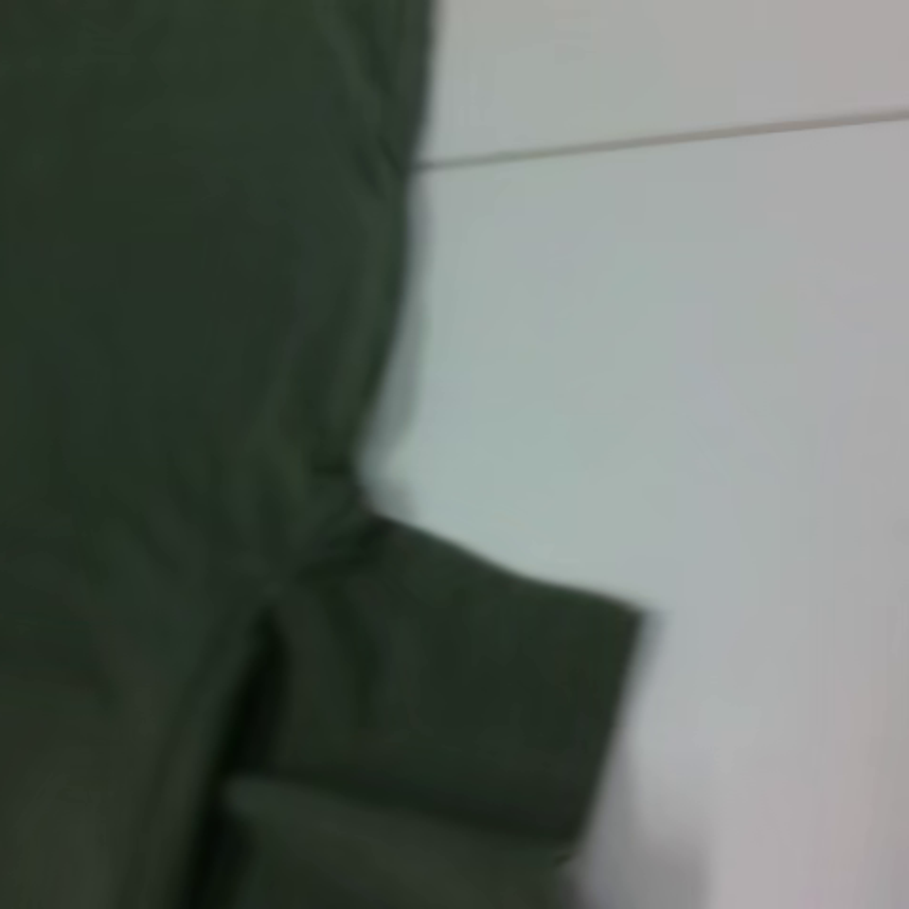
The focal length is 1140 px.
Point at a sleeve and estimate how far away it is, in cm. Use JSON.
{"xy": [464, 692], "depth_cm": 30.9}
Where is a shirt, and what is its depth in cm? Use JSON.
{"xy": [31, 379], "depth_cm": 41.9}
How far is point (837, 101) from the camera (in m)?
0.366
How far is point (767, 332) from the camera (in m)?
0.334
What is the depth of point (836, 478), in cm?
30.7
